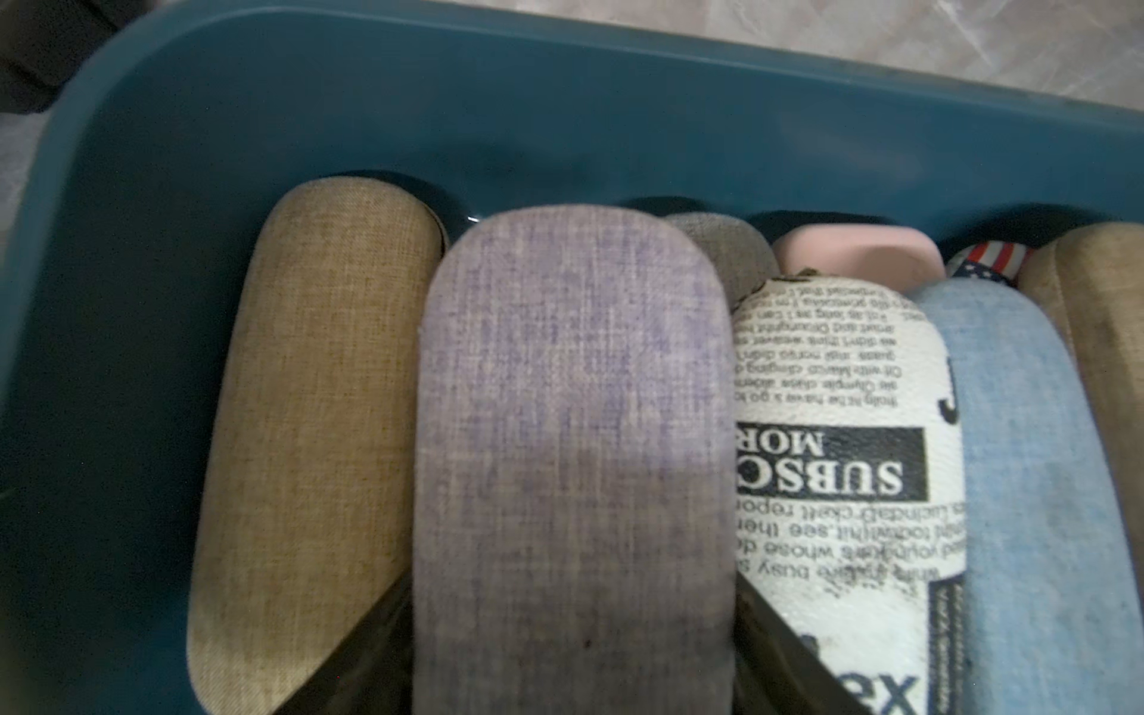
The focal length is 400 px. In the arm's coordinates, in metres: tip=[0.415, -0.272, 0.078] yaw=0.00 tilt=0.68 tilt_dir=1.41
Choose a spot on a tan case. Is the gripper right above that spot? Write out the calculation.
Tan case: pixel (323, 401)
Where the gripper would land: (559, 554)
Offset right in the picture ≈ -0.069 m
Offset up in the picture ≈ 0.041 m
Picture right, in the arm's axes = (cos(yaw), sin(yaw)) = (cos(0.00), sin(0.00)) = (1.000, 0.000)
Picture up, in the arm's axes = (-sin(yaw), cos(yaw)) = (0.000, 1.000)
Move = offset right × picture right + offset up × picture up = -0.069 × (1.000, 0.000) + 0.041 × (0.000, 1.000) = (-0.069, 0.041) m
New position = tip + move = (0.415, -0.272) + (-0.069, 0.041) = (0.346, -0.231) m
Length of the move = √((-0.069)² + 0.041²) = 0.080 m
Lined up (within 0.02 m)? 0.080 ≥ 0.02, so no
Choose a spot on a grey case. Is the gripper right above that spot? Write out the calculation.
Grey case: pixel (723, 248)
Where the gripper would land: (559, 554)
Offset right in the picture ≈ 0.055 m
Offset up in the picture ≈ 0.091 m
Picture right, in the arm's axes = (cos(yaw), sin(yaw)) = (cos(0.00), sin(0.00)) = (1.000, 0.000)
Picture up, in the arm's axes = (-sin(yaw), cos(yaw)) = (0.000, 1.000)
Move = offset right × picture right + offset up × picture up = 0.055 × (1.000, 0.000) + 0.091 × (0.000, 1.000) = (0.055, 0.091) m
New position = tip + move = (0.415, -0.272) + (0.055, 0.091) = (0.470, -0.181) m
Length of the move = √(0.055² + 0.091²) = 0.106 m
Lined up (within 0.02 m)? 0.106 ≥ 0.02, so no
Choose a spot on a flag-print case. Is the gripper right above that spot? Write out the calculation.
Flag-print case: pixel (989, 260)
Where the gripper would land: (559, 554)
Offset right in the picture ≈ 0.169 m
Offset up in the picture ≈ 0.095 m
Picture right, in the arm's axes = (cos(yaw), sin(yaw)) = (cos(0.00), sin(0.00)) = (1.000, 0.000)
Picture up, in the arm's axes = (-sin(yaw), cos(yaw)) = (0.000, 1.000)
Move = offset right × picture right + offset up × picture up = 0.169 × (1.000, 0.000) + 0.095 × (0.000, 1.000) = (0.169, 0.095) m
New position = tip + move = (0.415, -0.272) + (0.169, 0.095) = (0.584, -0.177) m
Length of the move = √(0.169² + 0.095²) = 0.194 m
Lined up (within 0.02 m)? 0.194 ≥ 0.02, so no
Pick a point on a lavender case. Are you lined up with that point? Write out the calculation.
Lavender case: pixel (576, 432)
Where the gripper would land: (559, 554)
Offset right in the picture ≈ -0.003 m
Offset up in the picture ≈ 0.032 m
Picture right, in the arm's axes = (cos(yaw), sin(yaw)) = (cos(0.00), sin(0.00)) = (1.000, 0.000)
Picture up, in the arm's axes = (-sin(yaw), cos(yaw)) = (0.000, 1.000)
Move = offset right × picture right + offset up × picture up = -0.003 × (1.000, 0.000) + 0.032 × (0.000, 1.000) = (-0.003, 0.032) m
New position = tip + move = (0.415, -0.272) + (-0.003, 0.032) = (0.412, -0.240) m
Length of the move = √((-0.003)² + 0.032²) = 0.032 m
Lined up (within 0.02 m)? 0.032 ≥ 0.02, so no
